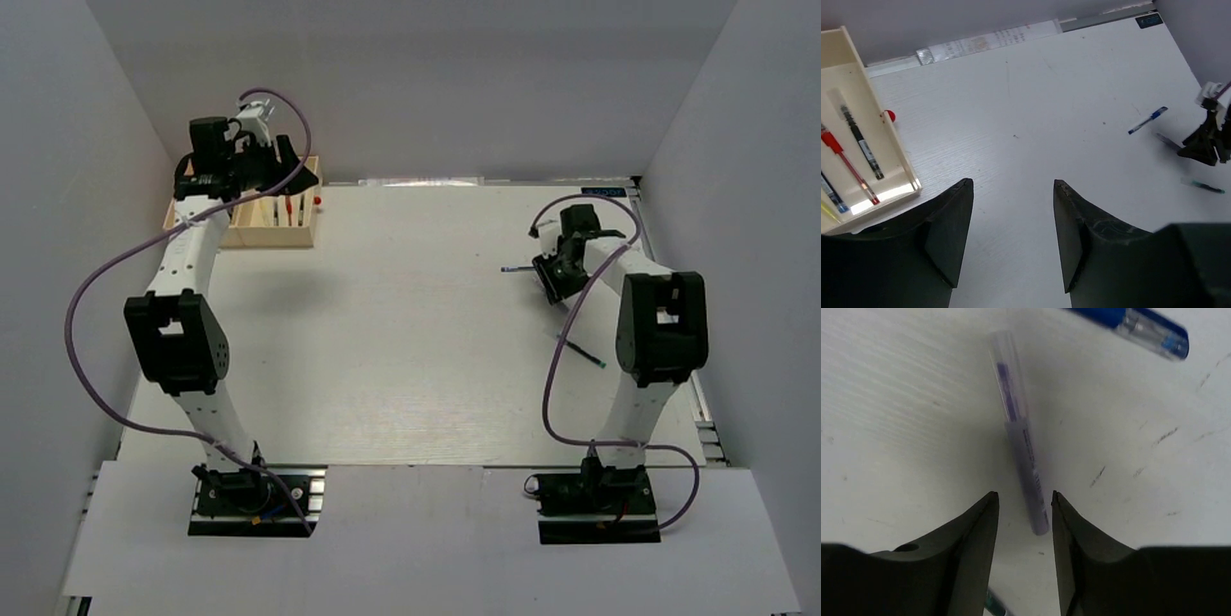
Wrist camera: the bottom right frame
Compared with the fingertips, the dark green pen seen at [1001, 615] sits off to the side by 2 cm to the left.
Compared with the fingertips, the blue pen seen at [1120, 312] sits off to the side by 4 cm to the right.
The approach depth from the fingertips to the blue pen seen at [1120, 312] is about 4 cm.
